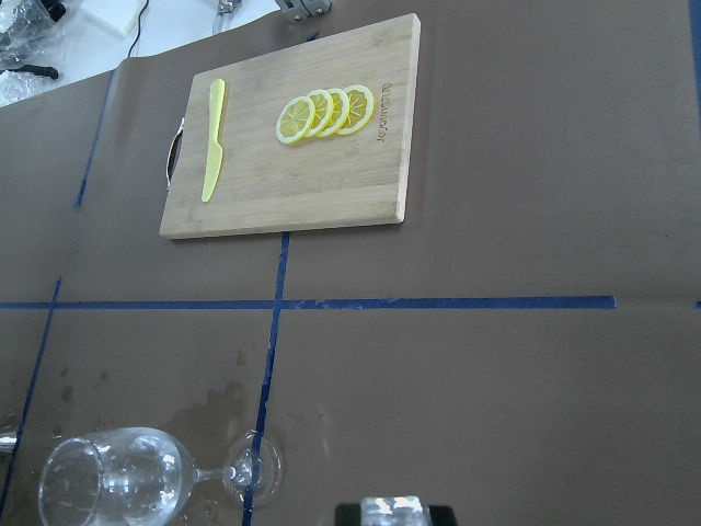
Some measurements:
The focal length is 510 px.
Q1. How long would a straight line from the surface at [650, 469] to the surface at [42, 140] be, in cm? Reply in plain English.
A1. Close to 98.7 centimeters.

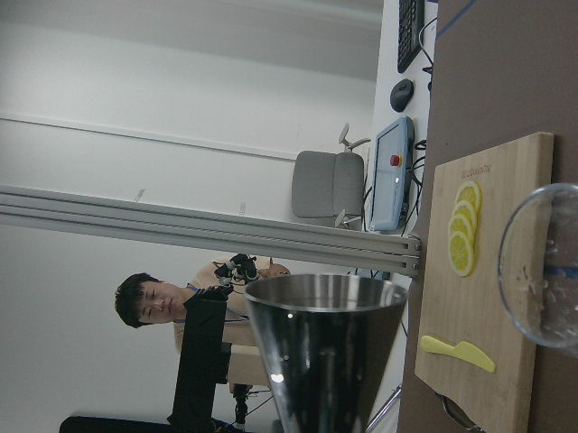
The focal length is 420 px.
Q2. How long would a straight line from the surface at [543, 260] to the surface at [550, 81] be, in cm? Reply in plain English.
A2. Close to 37.2 centimeters.

